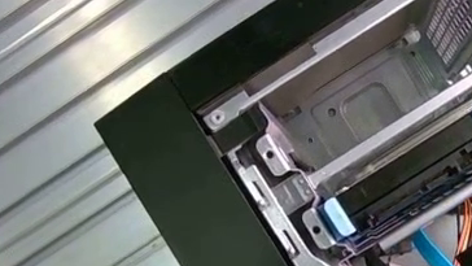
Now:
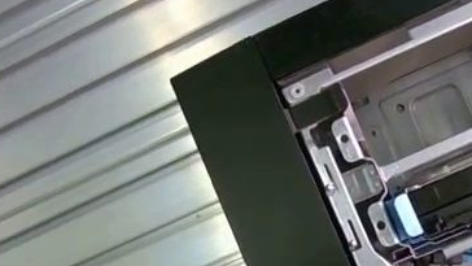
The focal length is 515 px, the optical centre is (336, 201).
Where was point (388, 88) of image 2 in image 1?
[317, 96]
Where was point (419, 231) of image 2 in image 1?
[352, 230]
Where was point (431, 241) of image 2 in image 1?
[372, 236]
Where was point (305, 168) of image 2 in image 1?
[235, 188]
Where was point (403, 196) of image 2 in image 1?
[332, 200]
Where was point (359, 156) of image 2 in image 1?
[287, 168]
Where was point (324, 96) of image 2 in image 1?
[243, 118]
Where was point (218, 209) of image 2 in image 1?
hidden
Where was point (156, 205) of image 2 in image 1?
[110, 242]
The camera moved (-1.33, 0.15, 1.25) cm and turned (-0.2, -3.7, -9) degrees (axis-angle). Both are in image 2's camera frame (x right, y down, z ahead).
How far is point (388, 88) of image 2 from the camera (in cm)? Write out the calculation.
In image 1: (317, 96)
Lens distortion: small
With the camera's turn undone = (317, 96) rotated by (0.2, 3.7, 9) degrees = (367, 95)
Parallax in x = 367 − 388 = -21 px
Pixels from centre = 367 − 336 = 31 px
Depth = (focal length × move right − pixels from centre × move ahead) / parallax = (515 × (-1.33) − 31 × 1.25) / (-21) = (-684.95 − 38.75) / (-21) = -723.7 / (-21) = 34.5 cm
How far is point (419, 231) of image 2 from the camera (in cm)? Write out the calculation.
In image 1: (352, 230)
Lens distortion: small
With the camera's turn undone = (352, 230) rotated by (0.2, 3.7, 9) degrees = (381, 233)
Parallax in x = 381 − 419 = -38 px
Pixels from centre = 381 − 336 = 45 px
Depth = (focal length × move right − pixels from centre × move ahead) / parallax = (515 × (-1.33) − 45 × 1.25) / (-38) = (-684.95 − 56.25) / (-38) = -741.2 / (-38) = 19.5 cm
